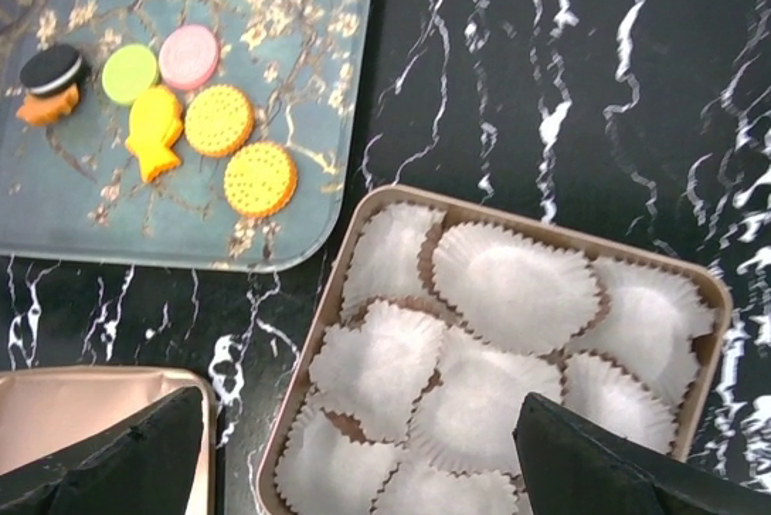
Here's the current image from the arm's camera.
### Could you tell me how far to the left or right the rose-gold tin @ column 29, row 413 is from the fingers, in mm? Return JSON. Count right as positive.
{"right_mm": -229}

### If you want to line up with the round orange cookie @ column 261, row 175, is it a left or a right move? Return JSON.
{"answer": "left"}

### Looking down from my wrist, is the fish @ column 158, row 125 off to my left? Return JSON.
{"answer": true}

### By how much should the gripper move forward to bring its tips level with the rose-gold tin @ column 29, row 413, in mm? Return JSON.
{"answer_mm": 124}

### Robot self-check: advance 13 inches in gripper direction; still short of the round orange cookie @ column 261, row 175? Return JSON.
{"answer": false}

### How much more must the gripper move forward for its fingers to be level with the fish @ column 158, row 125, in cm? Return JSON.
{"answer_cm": 26}

